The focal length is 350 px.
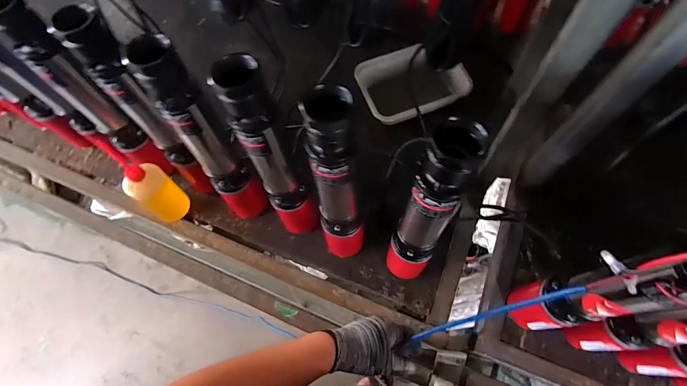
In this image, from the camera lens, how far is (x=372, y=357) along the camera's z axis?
490mm

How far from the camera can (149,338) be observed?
4.649 ft

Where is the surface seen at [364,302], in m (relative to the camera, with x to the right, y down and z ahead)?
(0.042, 0.220, 0.695)

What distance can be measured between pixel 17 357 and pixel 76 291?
0.301m

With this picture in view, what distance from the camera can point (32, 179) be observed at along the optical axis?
1.474 metres

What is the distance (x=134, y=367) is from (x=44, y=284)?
57.7 centimetres

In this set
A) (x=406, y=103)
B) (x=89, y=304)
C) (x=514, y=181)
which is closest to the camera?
(x=514, y=181)

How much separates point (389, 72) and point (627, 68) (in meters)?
0.506

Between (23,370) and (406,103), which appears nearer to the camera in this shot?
(406,103)

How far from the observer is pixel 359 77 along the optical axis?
86.2cm

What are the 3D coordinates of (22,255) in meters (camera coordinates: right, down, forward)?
(-1.449, 0.280, 1.566)

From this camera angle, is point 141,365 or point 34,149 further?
point 141,365

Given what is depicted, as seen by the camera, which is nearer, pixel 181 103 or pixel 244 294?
pixel 181 103

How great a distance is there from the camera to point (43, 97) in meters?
0.648

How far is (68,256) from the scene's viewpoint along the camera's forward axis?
1.561 metres

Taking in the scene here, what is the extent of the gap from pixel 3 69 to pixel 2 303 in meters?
1.448

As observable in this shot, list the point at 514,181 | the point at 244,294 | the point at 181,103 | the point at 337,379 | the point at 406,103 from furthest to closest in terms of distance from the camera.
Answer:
the point at 337,379 → the point at 406,103 → the point at 514,181 → the point at 244,294 → the point at 181,103

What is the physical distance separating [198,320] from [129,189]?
925mm

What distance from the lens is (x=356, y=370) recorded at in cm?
48.1

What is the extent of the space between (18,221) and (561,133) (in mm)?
2188

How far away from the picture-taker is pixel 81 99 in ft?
1.916

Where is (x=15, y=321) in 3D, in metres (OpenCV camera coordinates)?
(-1.384, 0.544, 1.464)

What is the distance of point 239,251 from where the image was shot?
0.759 m
